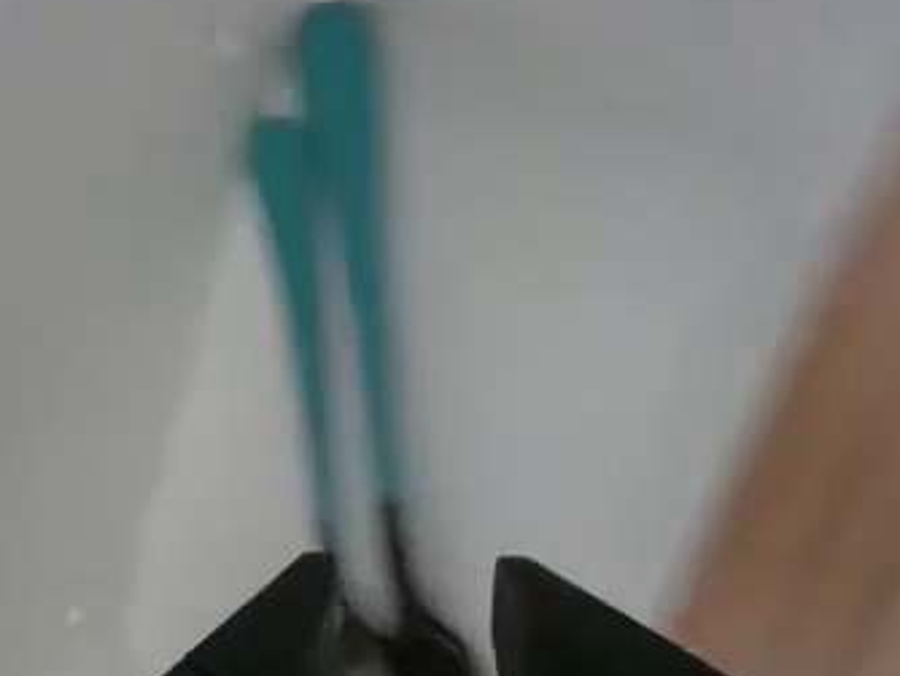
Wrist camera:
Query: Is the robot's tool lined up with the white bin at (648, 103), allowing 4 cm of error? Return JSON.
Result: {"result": false}
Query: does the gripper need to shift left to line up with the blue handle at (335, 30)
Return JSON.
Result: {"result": true}
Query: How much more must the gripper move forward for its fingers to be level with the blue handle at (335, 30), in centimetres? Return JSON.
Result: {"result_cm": 12}
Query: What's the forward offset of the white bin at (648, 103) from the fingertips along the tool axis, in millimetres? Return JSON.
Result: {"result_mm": 89}
